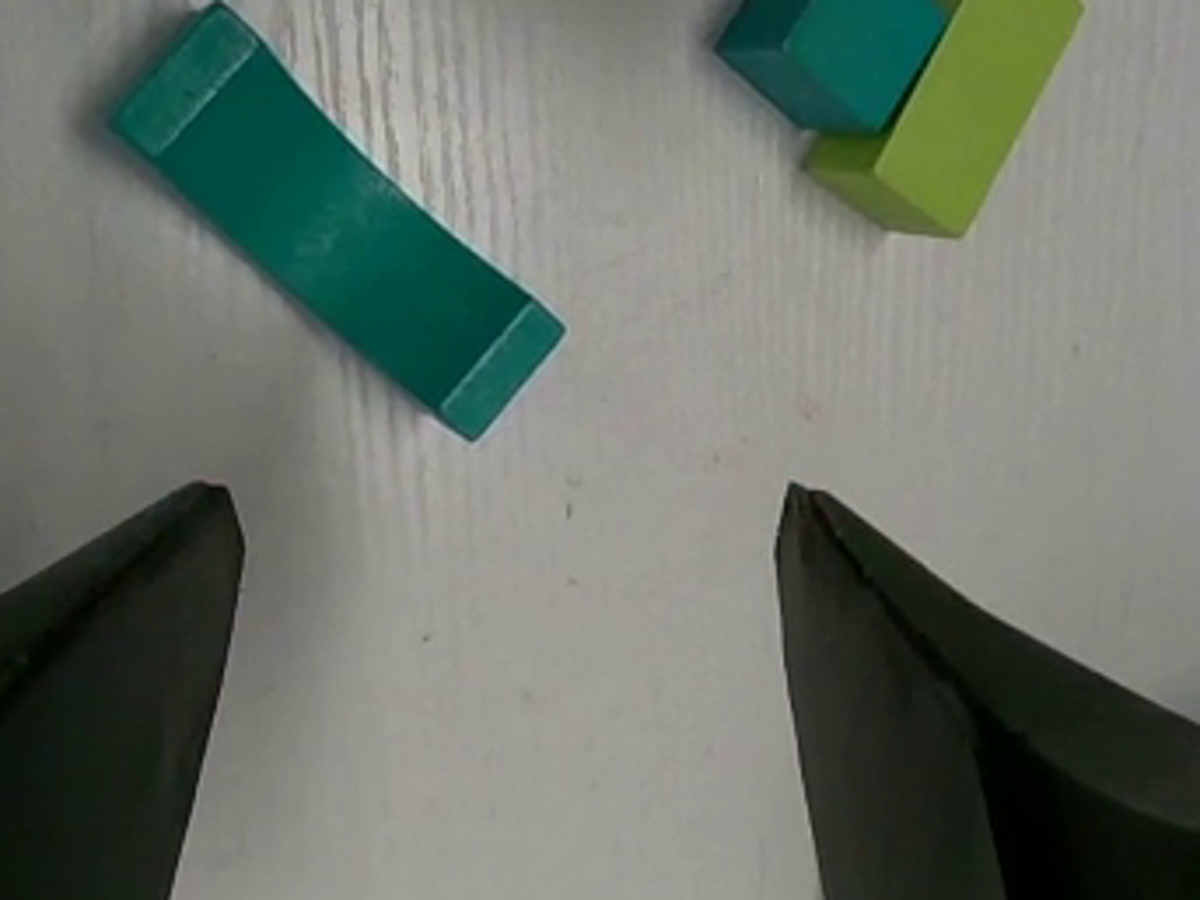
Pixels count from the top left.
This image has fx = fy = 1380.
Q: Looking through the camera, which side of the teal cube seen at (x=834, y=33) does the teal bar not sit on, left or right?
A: right
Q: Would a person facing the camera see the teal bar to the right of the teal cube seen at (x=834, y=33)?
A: yes
